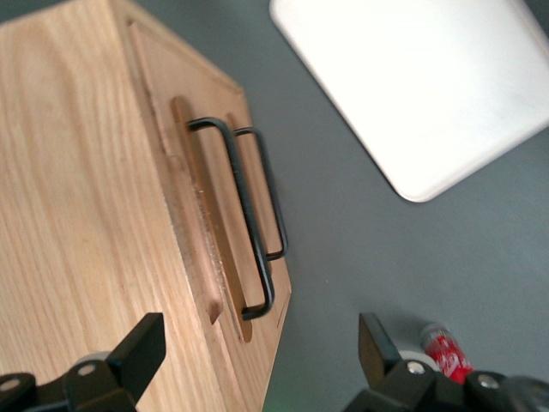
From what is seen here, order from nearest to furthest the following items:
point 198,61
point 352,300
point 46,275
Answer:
point 46,275
point 198,61
point 352,300

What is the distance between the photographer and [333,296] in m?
0.561

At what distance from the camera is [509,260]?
50.7 cm

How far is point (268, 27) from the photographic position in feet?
1.646

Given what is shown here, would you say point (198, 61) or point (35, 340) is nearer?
point (35, 340)

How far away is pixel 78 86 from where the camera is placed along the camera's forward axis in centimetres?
20.5

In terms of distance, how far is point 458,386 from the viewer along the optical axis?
95 millimetres

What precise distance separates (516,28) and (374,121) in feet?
0.738

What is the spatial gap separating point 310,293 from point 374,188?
207 millimetres

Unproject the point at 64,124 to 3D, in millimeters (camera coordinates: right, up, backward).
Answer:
(-138, 53, -212)

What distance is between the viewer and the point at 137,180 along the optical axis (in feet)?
0.679

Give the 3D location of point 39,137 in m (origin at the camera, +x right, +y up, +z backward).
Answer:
(-0.159, 0.046, -0.218)

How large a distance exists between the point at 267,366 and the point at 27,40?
32.3cm

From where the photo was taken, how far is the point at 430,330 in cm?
53.8

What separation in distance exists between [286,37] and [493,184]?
385mm

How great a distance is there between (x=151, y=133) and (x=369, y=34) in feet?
1.339

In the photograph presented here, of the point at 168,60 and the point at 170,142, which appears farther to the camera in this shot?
the point at 168,60

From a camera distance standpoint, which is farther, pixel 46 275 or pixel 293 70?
pixel 293 70

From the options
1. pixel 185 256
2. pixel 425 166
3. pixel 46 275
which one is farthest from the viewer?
pixel 425 166

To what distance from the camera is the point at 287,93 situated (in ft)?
1.688

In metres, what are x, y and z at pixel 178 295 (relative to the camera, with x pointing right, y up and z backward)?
(-0.064, -0.058, -0.214)

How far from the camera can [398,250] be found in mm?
532

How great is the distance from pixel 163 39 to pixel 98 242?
0.524 feet
